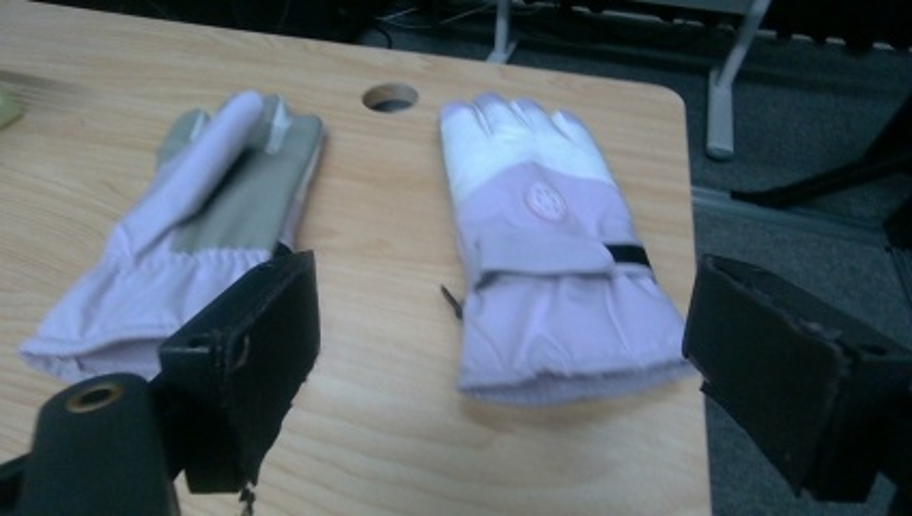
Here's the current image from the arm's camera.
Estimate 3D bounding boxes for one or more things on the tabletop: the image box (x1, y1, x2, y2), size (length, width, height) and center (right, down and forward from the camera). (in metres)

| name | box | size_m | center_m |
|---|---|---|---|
| lavender glove | [441, 95, 690, 404] | [0.219, 0.104, 0.040] | [0.048, -0.023, 0.285] |

